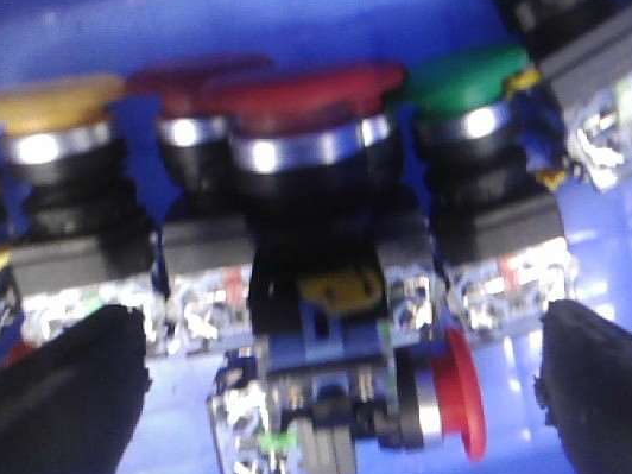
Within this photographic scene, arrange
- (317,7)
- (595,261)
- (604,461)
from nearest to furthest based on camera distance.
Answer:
1. (604,461)
2. (317,7)
3. (595,261)

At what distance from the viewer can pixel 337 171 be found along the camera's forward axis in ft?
0.424

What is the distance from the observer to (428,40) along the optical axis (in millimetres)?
163

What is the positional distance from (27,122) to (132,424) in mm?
73

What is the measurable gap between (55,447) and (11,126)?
0.082m

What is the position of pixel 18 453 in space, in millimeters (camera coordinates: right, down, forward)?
(-39, 28, 80)

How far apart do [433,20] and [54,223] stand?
0.368 ft

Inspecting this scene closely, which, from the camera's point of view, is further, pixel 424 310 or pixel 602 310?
pixel 602 310

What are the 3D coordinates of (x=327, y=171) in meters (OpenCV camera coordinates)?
(0.002, -0.014, 0.129)

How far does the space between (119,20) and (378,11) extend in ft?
0.231

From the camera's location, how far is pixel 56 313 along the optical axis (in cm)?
14.4

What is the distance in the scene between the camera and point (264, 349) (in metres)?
0.125

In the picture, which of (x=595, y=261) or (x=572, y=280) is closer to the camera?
(x=572, y=280)

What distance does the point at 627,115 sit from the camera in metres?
0.135

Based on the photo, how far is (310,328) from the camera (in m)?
0.124

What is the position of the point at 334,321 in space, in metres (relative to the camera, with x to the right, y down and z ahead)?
(0.004, 0.018, 0.124)

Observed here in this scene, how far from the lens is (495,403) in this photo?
0.209 m

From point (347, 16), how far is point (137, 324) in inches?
3.98

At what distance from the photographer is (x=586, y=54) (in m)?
0.130

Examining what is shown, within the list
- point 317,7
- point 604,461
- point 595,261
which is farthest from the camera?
point 595,261

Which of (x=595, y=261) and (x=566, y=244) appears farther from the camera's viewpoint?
(x=595, y=261)

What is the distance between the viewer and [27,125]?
136 mm
